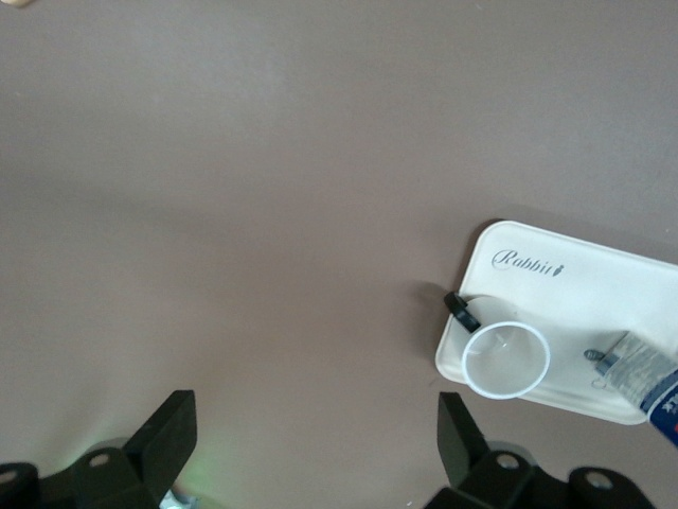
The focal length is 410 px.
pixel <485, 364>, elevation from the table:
0.021 m.
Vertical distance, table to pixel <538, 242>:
0.000 m.
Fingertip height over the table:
0.354 m.
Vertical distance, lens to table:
0.494 m.
